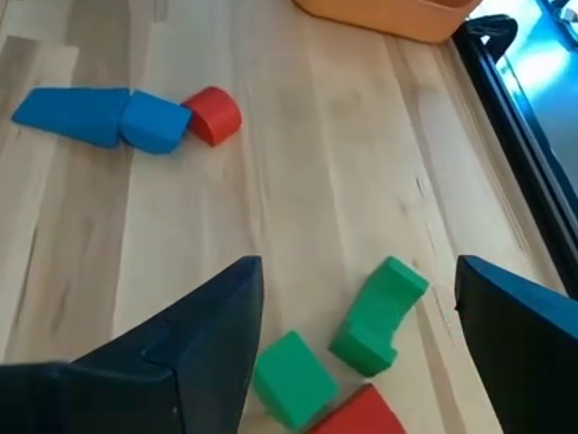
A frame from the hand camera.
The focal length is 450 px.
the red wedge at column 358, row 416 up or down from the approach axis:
Down.
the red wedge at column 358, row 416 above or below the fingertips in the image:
Below.
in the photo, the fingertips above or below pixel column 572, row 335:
Above.
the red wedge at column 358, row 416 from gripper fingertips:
14 centimeters.
